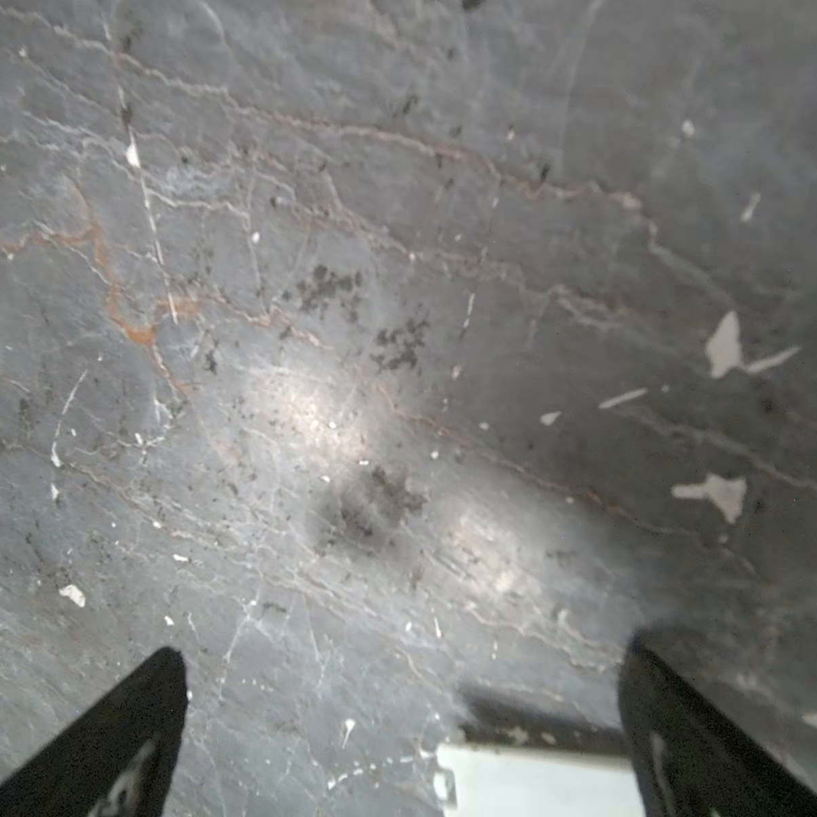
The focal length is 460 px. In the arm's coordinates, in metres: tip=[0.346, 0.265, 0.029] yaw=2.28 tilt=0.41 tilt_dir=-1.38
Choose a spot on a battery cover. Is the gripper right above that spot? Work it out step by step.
Battery cover: at (537, 778)
Where the gripper would land: (427, 612)
Gap right in the image ~ 0.028 m
Gap up in the image ~ -0.033 m
Image right, in the arm's axes = (cos(yaw), sin(yaw)) = (cos(2.28), sin(2.28)) = (-0.651, 0.759)
Image up, in the arm's axes = (-sin(yaw), cos(yaw)) = (-0.759, -0.651)
Move = gap right * image right + gap up * image up = 0.028 * (-0.651, 0.759) + (-0.033) * (-0.759, -0.651) = (0.007, 0.043) m
Target = tip + move = (0.346, 0.265) + (0.007, 0.043) = (0.353, 0.308) m
Length of the move = sqrt(0.007**2 + 0.043**2) = 0.044 m
Lined up (within 0.02 m)? 0.044 >= 0.02, so no
